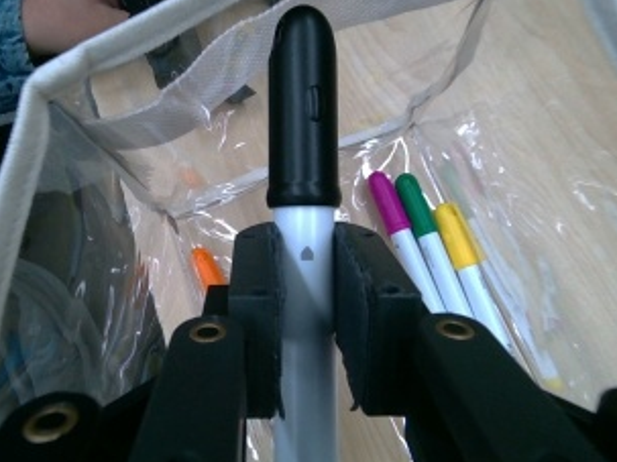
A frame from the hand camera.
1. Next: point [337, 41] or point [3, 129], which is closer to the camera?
point [337, 41]
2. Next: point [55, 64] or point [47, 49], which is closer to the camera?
point [55, 64]
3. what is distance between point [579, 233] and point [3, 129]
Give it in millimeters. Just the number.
1146
